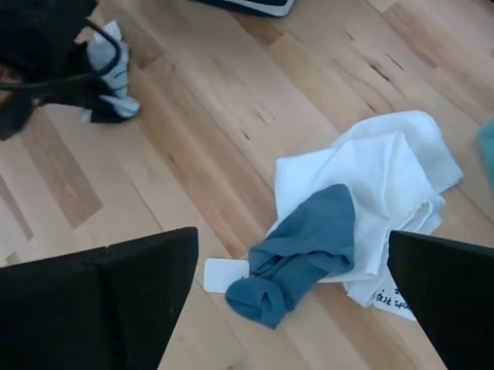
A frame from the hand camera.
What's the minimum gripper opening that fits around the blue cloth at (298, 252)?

6.3 cm.

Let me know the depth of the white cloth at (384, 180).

29.9 cm.

